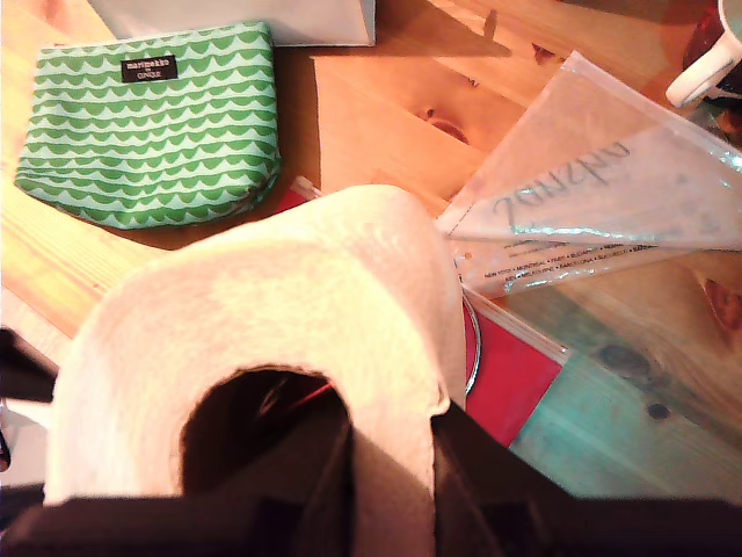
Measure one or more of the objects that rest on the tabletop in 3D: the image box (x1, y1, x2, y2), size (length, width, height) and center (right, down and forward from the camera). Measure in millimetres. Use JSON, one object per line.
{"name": "green patterned pouch", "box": [15, 22, 281, 229], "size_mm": [221, 157, 54], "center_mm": [-180, -120, 444]}

